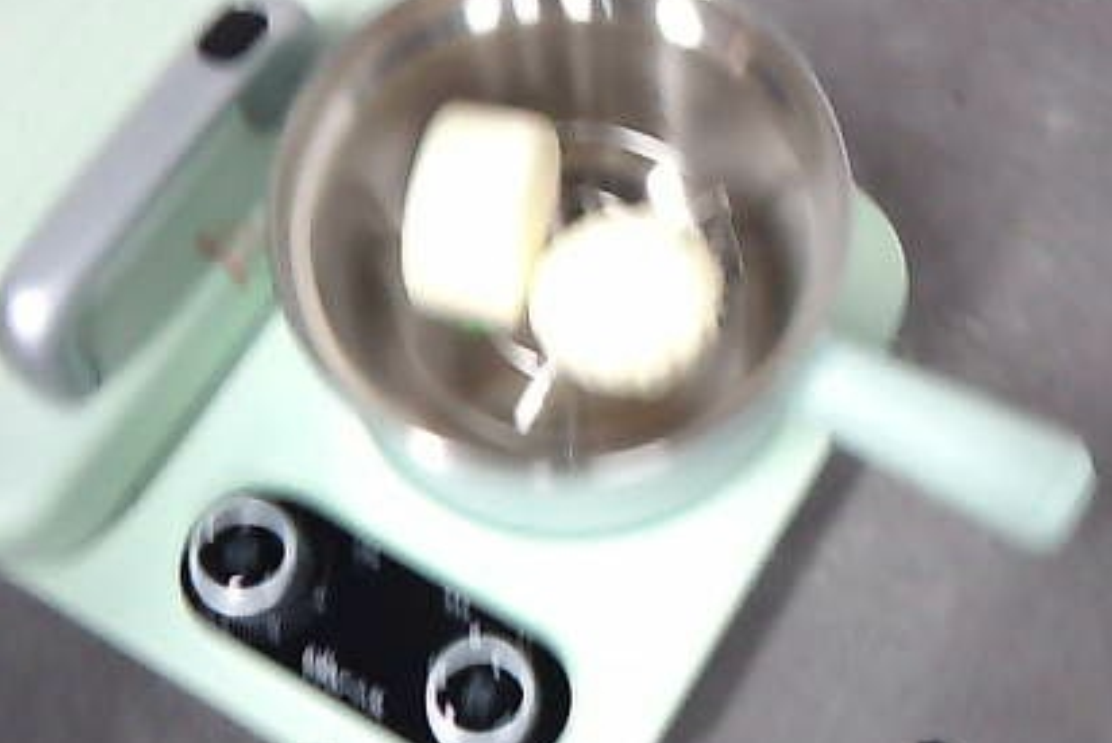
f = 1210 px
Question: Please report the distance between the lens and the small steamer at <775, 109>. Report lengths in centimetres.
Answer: 31.4 cm

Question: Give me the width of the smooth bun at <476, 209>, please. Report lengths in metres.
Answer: 0.041 m

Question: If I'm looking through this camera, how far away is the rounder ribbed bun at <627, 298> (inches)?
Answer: 13.1 in

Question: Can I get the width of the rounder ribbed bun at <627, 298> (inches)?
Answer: 2.1 in

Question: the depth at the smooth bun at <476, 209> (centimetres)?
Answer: 33.7 cm

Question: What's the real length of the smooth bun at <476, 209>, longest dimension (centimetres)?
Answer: 6.1 cm

